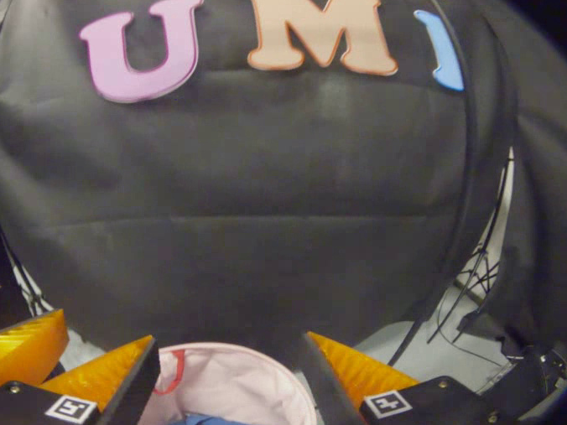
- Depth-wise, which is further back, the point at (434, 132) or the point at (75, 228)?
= point at (434, 132)
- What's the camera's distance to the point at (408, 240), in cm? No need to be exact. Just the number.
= 65
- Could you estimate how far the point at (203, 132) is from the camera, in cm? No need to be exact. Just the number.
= 50
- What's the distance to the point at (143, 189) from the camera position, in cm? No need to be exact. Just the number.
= 49
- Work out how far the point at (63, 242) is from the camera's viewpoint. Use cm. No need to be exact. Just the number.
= 47
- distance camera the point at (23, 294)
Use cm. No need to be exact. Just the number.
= 46
